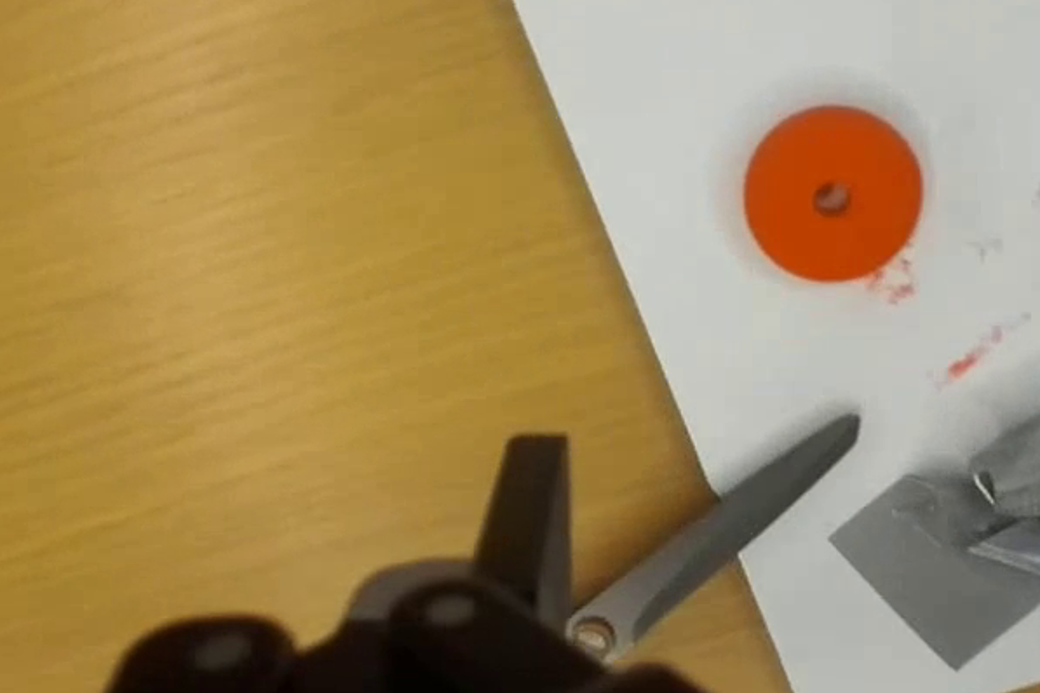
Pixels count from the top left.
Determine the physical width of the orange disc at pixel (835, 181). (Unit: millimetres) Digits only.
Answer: 37
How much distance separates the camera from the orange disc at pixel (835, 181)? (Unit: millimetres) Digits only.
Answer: 273
